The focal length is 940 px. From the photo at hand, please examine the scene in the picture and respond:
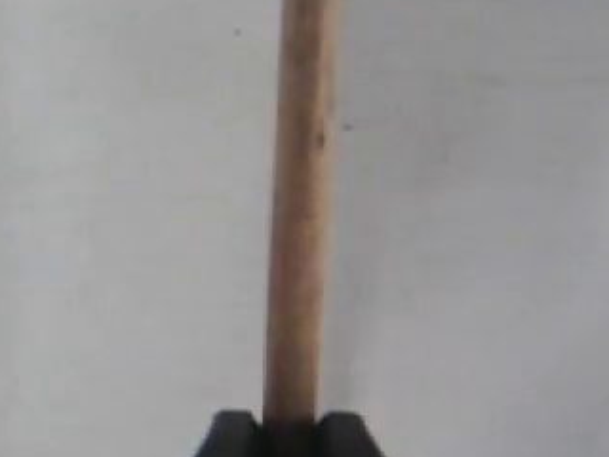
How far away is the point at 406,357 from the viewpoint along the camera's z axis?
15.9cm

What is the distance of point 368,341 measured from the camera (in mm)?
156

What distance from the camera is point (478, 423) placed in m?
0.168

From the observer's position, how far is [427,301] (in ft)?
0.509

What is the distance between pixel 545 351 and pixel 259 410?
0.165 ft

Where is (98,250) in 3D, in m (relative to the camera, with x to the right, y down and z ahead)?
(-0.031, 0.003, 0.140)

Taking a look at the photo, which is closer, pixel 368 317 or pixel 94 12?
pixel 94 12

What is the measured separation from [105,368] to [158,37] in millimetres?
54

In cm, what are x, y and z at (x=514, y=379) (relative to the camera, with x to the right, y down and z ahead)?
(3.7, 2.6, 16.5)

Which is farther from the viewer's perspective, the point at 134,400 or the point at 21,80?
the point at 134,400

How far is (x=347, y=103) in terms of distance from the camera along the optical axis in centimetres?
13.9

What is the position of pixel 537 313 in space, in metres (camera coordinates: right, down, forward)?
(0.039, 0.014, 0.161)

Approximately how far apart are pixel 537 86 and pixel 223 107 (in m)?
0.048

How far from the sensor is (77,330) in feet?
0.475

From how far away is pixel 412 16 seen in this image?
0.135 meters

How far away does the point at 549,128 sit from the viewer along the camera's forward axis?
148 mm

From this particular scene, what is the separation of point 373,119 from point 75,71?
4.4cm

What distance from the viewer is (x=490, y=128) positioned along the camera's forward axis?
0.478 ft

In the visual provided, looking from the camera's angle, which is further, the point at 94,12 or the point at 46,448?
the point at 46,448

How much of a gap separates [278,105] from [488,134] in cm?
3.4
